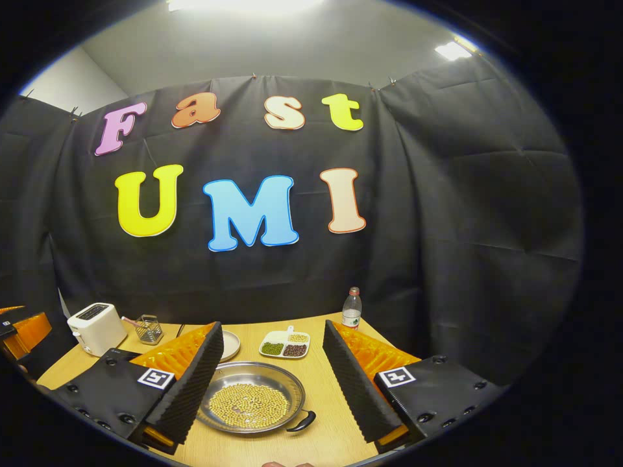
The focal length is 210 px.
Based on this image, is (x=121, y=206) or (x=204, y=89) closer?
(x=121, y=206)

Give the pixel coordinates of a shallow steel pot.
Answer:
[252, 406]

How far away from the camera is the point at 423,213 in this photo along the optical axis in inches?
31.37

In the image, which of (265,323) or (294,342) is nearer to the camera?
(294,342)

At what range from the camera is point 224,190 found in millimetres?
730

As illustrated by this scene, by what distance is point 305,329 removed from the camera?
0.708 m

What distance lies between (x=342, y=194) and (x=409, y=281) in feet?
1.781

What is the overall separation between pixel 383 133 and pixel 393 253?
648 mm

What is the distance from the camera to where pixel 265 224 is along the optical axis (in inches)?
30.81

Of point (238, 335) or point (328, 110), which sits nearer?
point (238, 335)

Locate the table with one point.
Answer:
[324,442]

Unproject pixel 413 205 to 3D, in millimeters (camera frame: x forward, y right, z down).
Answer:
(851, 465, -143)

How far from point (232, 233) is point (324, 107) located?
81.7 cm

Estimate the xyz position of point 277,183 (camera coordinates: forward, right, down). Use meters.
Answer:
(0.790, -0.129, -0.223)

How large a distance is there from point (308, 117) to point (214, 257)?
82.2 centimetres

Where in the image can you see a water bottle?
[352,309]

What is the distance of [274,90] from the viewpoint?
0.790m

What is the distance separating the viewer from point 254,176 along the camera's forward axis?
76.9 cm

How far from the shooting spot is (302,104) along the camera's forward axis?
826 mm

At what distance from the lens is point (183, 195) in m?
0.686
